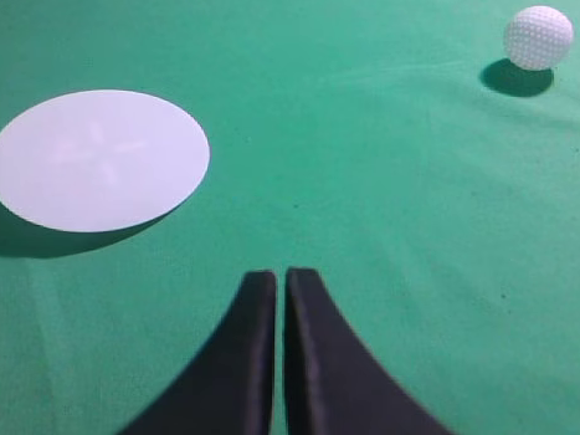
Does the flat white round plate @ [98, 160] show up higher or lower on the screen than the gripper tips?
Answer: higher
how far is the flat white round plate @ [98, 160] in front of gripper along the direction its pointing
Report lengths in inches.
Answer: roughly 8.5 inches
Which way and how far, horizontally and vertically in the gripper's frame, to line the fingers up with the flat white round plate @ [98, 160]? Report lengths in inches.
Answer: left 3.9 inches, then down 2.0 inches
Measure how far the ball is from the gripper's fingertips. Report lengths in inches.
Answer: roughly 12.4 inches
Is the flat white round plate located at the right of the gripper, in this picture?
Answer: nope
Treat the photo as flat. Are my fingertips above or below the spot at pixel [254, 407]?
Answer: above
